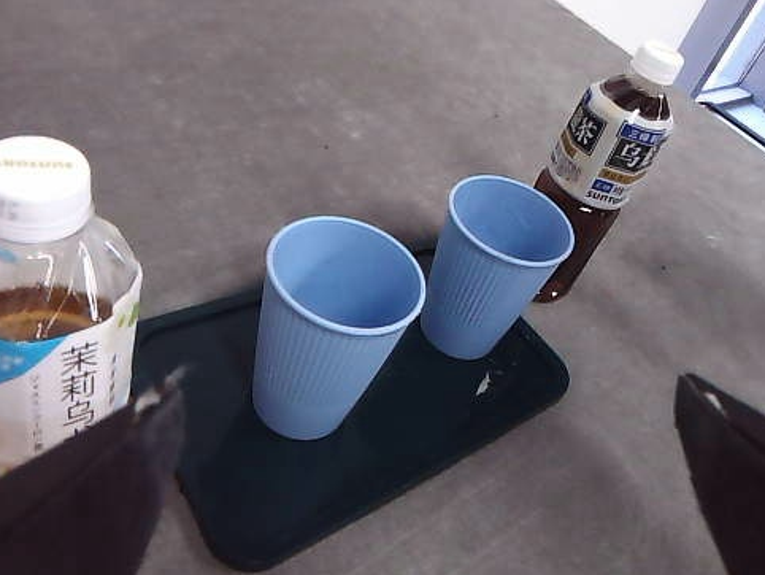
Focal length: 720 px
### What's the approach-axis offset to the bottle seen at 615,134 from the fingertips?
35.9 cm.

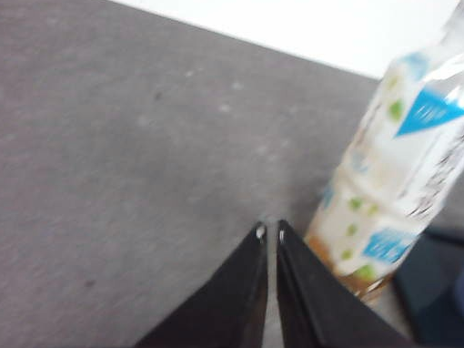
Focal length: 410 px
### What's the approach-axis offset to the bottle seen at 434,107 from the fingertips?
8.8 cm.

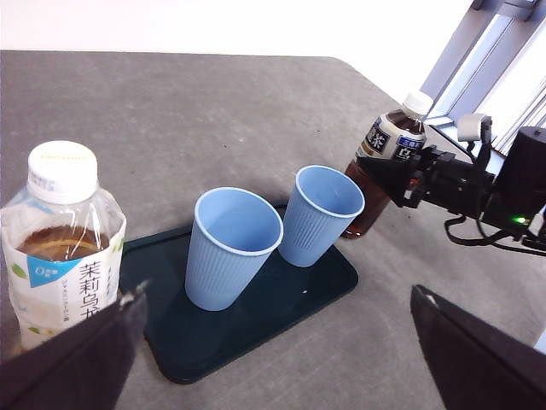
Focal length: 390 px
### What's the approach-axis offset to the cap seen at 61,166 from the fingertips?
7.9 cm.

